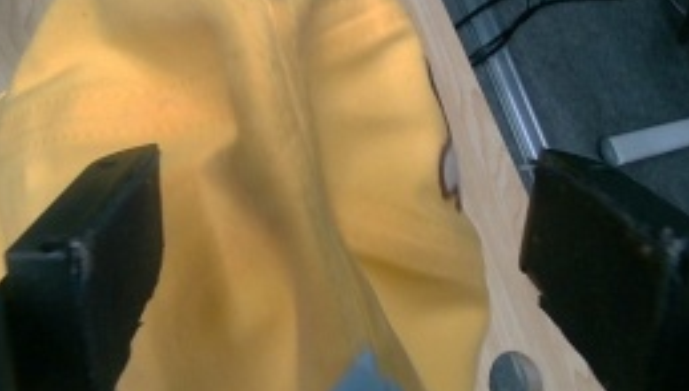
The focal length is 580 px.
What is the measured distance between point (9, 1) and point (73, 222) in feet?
1.317

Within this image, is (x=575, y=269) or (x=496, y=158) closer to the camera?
(x=575, y=269)

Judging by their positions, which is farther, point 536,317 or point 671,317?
point 536,317

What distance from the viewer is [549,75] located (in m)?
1.457

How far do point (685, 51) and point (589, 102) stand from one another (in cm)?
43.9

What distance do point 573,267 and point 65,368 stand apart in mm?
73

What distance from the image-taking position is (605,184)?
0.291 feet

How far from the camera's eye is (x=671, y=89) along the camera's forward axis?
1.625 meters

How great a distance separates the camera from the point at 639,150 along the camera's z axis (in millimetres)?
1460

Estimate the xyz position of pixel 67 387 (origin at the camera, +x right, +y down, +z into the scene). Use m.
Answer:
(-0.034, 0.024, 0.069)

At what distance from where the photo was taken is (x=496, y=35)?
141.7 centimetres

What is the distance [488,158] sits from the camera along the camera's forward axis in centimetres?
50.8

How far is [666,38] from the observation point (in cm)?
168.1

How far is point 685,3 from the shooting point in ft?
5.773

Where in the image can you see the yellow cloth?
(283,174)

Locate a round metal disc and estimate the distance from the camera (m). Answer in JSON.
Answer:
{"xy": [517, 387], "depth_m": 0.465}

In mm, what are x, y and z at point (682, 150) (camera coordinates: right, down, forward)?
(858, -119, 1563)

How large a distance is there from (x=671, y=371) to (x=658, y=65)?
179.2 cm

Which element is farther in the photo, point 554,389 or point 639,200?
point 554,389
